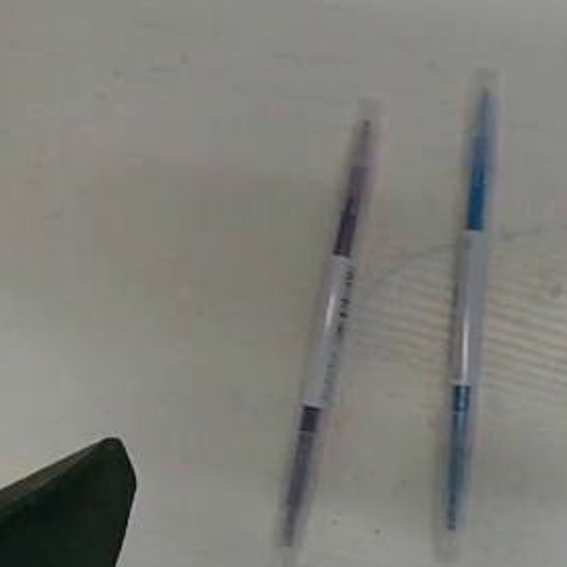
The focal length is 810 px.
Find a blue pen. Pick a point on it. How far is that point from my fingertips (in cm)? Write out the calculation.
Where the fingertips would meet: pixel (356, 467), depth ≈ 14.9 cm
Blue pen: pixel (475, 246), depth ≈ 25.7 cm
Ahead = object depth − fingertip depth = 25.7 − 14.9 = 10.8 cm
Right of the fingertips ≈ 3.3 cm
Down from the fingertips ≈ -5.8 cm
Distance = √(ahead² + right² + down²) = √(10.8² + 3.3² + (-5.8)²) = 12.7 cm
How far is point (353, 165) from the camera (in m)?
0.264
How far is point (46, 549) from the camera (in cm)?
11.5
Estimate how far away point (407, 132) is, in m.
0.263
